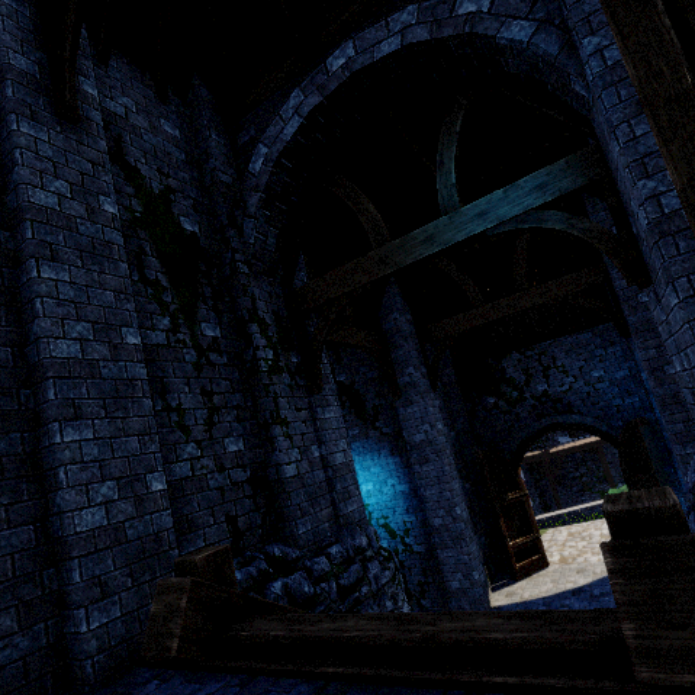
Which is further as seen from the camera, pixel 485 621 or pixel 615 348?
pixel 615 348

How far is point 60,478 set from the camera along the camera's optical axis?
11.5 ft

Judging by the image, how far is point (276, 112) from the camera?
7.08 metres

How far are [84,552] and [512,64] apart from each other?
660cm

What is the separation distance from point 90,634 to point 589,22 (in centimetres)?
686

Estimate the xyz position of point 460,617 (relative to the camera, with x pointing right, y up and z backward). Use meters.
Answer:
(0.64, -1.57, -2.66)

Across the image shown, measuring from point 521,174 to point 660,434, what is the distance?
7.22 meters

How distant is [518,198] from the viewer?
5989 mm

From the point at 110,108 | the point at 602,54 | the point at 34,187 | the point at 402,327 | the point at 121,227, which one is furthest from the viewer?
the point at 402,327

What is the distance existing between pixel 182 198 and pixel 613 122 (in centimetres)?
505

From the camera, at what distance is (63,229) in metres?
4.27

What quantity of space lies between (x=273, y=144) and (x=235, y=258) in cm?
168

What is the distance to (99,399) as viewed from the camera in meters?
4.00

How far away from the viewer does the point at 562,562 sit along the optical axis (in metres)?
13.3

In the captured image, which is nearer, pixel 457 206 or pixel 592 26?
pixel 592 26

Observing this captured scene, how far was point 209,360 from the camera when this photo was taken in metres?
5.85

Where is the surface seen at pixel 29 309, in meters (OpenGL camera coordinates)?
(-2.82, 0.33, -3.87)

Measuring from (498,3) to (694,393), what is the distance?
4.55 meters

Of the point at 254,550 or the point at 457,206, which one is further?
the point at 457,206

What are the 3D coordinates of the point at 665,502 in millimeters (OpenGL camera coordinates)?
(1350, -678, -2099)

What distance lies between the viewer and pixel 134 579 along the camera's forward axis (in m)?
3.71

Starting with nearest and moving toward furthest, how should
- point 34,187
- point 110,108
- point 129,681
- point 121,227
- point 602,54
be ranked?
1. point 129,681
2. point 34,187
3. point 602,54
4. point 121,227
5. point 110,108

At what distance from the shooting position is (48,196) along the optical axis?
14.0 feet
